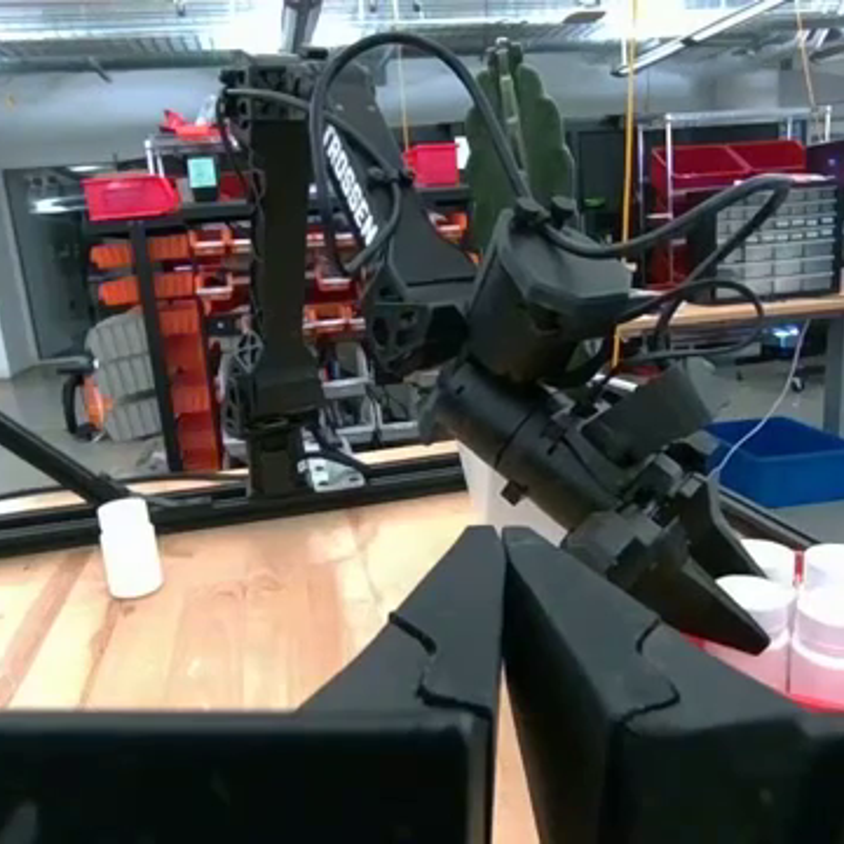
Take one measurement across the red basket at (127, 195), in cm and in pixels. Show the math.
Real size ≈ 29.0 cm
Edges: (89, 199), (177, 193)
Apparent size = √((177 − 89)² + (199 − 193)²) = 88 px
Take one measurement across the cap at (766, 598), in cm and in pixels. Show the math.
Real size ≈ 3.2 cm
Edges: (740, 574), (788, 619)
Apparent size = √((788 − 740)² + (619 − 574)²) = 66 px
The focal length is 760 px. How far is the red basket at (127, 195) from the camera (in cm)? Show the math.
Depth = focal length × real size / apparent size = 760 × 29.0 / 88 = 250.5 cm
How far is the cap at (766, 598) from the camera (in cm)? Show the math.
Depth = focal length × real size / apparent size = 760 × 3.2 / 66 = 36.8 cm
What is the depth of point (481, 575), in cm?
8.6
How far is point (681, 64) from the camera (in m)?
4.927
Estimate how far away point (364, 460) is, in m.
0.851
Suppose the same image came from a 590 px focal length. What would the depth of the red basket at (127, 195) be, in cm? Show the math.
Depth = focal length × real size / apparent size = 590 × 29.0 / 88 = 194.4 cm
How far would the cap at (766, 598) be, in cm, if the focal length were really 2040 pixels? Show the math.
Depth = focal length × real size / apparent size = 2040 × 3.2 / 66 = 98.9 cm
